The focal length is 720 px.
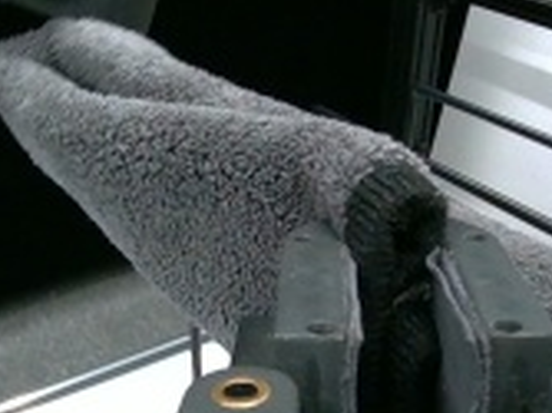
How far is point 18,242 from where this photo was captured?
1417mm

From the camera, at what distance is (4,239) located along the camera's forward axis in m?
1.399

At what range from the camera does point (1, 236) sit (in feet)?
4.571

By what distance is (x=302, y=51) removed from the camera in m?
1.522

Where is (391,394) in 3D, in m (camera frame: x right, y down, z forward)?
(0.015, 0.025, 0.093)

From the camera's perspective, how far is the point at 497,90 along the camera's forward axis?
5.369 feet

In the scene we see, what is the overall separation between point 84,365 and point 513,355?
1.433m

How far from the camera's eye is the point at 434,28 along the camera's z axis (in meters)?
1.351

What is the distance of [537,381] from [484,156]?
1709mm

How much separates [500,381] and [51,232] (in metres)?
1.453

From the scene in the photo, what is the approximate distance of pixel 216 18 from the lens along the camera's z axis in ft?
4.520

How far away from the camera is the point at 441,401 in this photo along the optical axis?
0.088 meters

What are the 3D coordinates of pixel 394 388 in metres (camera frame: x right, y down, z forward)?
(0.016, 0.024, 0.092)

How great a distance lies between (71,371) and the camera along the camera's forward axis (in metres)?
1.398

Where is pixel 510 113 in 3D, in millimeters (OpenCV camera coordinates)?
(537, -210, 1612)

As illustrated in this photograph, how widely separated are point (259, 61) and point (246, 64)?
0.097ft
